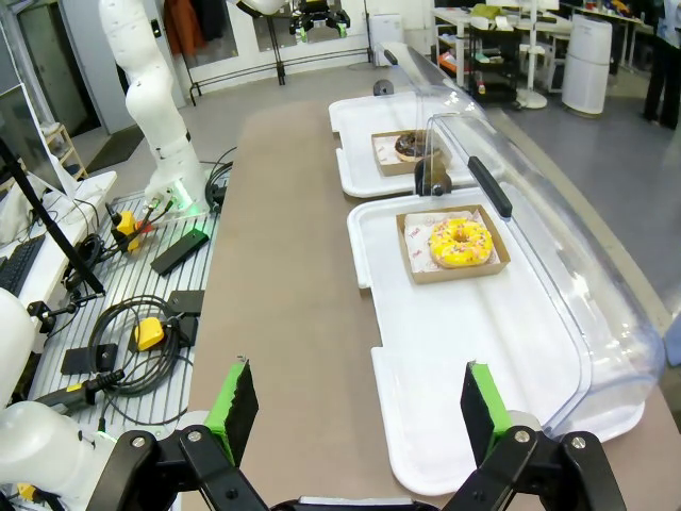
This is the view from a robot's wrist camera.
### Find the distance between the white tray located at (500, 322) and the camera.
approx. 18.2 inches

### Give your best guess for how wide the yellow donut is.
approx. 3.6 inches

### Distance of the metal grid from the lens?
approx. 33.8 inches

